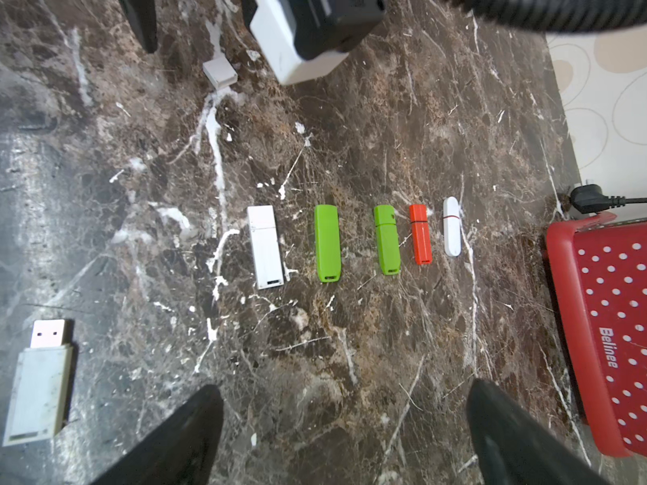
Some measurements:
Query: If a horizontal line sweeps down the photo from its top edge, which would it touch first, the small white usb drive at x=269, y=271 or the small white plastic block at x=220, y=73?
Result: The small white plastic block.
Query: In the camera image, if the gripper moves a little to the right, is it moving away from or toward the small white usb drive at x=269, y=271?
Result: Away from.
